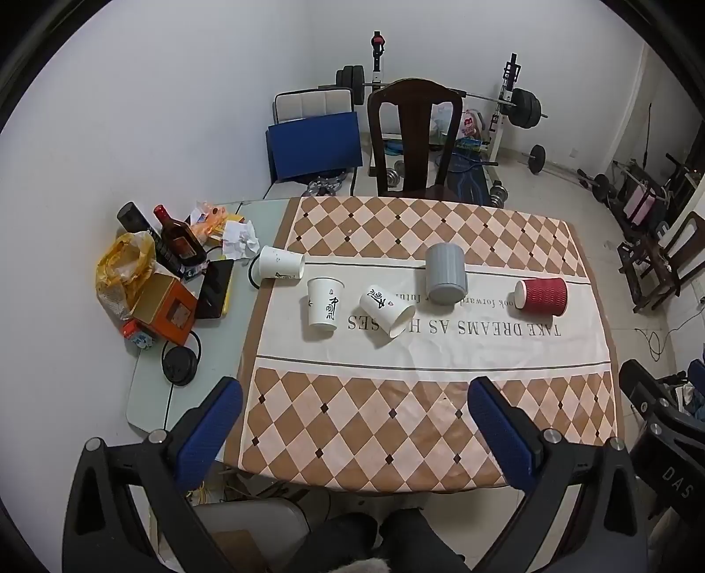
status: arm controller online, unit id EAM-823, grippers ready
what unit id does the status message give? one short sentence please the unit id is EAM-823.
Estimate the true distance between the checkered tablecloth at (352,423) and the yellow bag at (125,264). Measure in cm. 56.3
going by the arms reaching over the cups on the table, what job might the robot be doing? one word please sorting
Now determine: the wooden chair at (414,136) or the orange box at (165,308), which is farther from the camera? wooden chair
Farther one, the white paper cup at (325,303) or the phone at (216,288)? phone
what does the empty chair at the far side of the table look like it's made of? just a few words dark brown wood
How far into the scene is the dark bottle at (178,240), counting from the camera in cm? 56.4
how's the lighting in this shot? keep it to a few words fairly bright and even indoors
